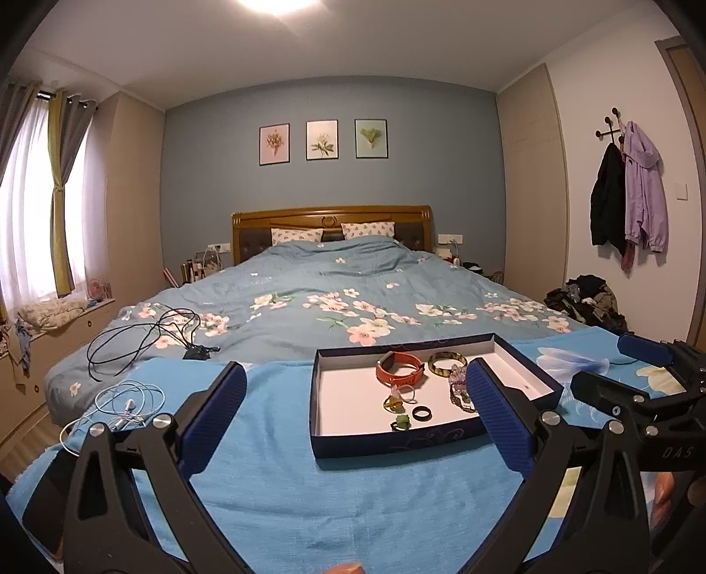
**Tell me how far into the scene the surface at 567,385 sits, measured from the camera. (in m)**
Maybe 0.29 meters.

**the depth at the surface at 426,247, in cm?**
That's 237 centimeters.

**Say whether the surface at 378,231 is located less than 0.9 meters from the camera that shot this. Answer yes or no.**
No.

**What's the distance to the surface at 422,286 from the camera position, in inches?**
Somewhere near 49 inches.

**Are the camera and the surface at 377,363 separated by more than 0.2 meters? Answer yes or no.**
Yes.

